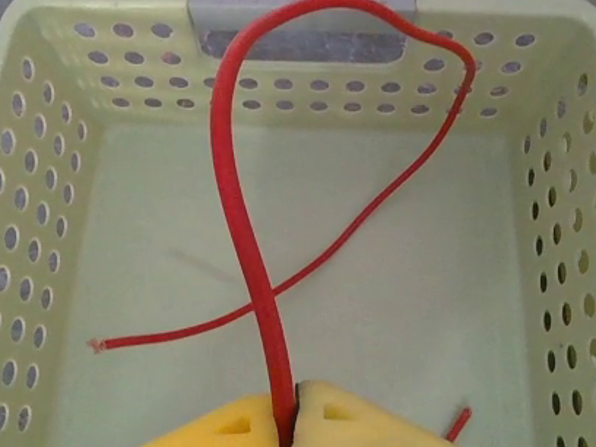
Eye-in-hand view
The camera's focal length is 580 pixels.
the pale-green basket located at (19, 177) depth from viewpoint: 20 cm
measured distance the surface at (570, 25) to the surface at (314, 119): 11 cm
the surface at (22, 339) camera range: 20 cm
